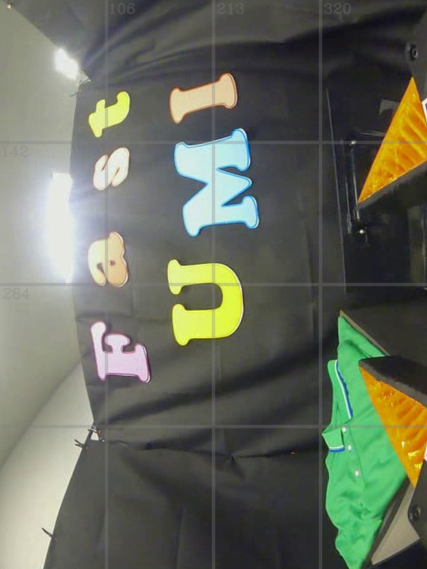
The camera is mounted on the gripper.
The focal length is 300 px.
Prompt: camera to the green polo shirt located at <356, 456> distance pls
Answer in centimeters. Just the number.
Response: 33.5

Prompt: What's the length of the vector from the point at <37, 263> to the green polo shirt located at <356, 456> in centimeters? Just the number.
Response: 286.3

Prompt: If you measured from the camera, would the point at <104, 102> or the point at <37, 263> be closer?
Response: point at <104, 102>

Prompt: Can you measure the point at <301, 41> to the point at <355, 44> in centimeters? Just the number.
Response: 28.9

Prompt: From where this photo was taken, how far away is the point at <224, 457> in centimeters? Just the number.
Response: 106.7

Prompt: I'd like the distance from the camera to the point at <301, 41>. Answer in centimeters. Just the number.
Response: 75.3

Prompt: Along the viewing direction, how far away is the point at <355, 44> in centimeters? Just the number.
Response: 75.3

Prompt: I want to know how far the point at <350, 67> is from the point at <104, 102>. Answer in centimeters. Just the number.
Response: 126.2

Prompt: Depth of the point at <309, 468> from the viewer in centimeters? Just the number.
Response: 92.2

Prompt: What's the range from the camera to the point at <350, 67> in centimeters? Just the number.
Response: 85.3

